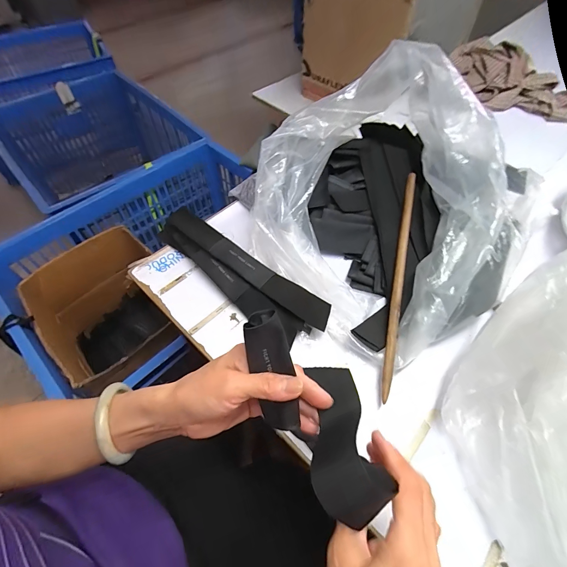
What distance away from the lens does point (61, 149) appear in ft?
5.431

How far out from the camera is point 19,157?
148.9 cm

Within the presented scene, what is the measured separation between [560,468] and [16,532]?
1.367 ft

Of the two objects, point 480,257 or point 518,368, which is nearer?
point 518,368

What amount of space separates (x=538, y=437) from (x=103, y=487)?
17.06 inches

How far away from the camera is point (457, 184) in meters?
0.418

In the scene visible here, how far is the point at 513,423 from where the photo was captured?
288mm

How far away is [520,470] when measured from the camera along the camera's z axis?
27.9 cm

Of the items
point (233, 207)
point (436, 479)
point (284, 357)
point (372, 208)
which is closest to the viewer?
point (284, 357)

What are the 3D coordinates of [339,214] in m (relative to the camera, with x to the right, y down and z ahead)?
(0.090, -0.111, 0.499)

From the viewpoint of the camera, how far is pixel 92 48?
5.445 ft

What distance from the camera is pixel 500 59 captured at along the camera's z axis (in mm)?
752

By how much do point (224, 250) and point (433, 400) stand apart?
347 millimetres

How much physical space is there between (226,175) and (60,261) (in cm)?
64.4

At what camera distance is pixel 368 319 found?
1.365 ft

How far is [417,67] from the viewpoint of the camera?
413 millimetres

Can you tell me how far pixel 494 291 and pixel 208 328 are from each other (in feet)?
1.246

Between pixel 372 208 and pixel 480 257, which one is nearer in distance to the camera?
pixel 480 257

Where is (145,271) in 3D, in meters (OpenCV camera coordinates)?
(-0.218, -0.018, 0.490)

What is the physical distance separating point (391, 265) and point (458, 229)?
9.4cm

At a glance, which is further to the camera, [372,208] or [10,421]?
[372,208]

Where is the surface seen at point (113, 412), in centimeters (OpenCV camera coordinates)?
(-14.7, 11.1, 26.8)

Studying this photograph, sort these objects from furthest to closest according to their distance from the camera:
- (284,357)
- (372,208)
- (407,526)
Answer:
(372,208)
(284,357)
(407,526)
